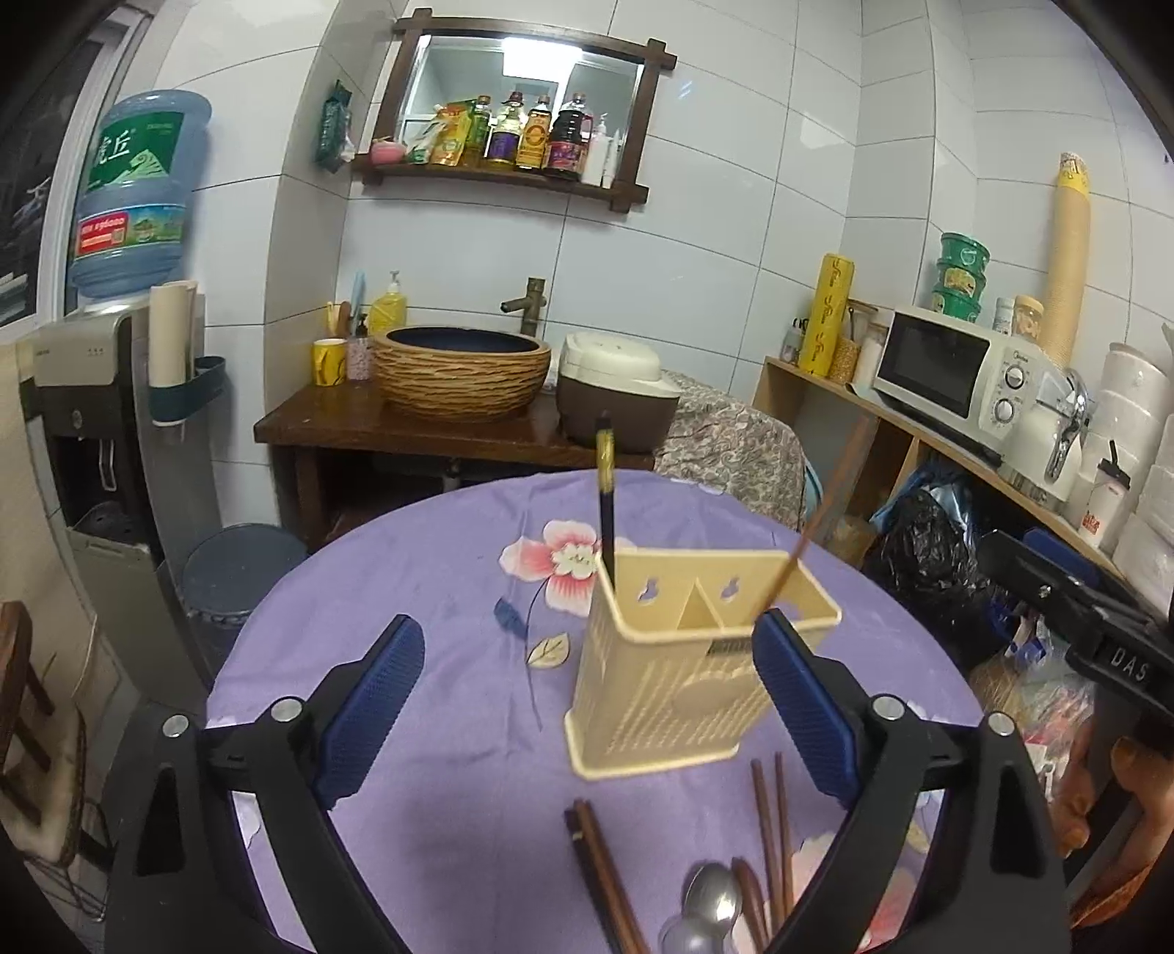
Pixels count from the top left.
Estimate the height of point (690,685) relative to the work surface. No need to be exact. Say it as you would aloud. One hundred eleven millimetres
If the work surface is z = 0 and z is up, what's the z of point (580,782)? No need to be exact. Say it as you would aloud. Zero millimetres
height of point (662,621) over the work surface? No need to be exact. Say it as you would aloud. One hundred one millimetres
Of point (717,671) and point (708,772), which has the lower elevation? Point (708,772)
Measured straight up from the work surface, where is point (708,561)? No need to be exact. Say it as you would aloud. One hundred forty-five millimetres
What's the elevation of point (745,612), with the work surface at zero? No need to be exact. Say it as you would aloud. One hundred six millimetres
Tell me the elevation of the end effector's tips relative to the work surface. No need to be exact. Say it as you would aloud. Two hundred seven millimetres
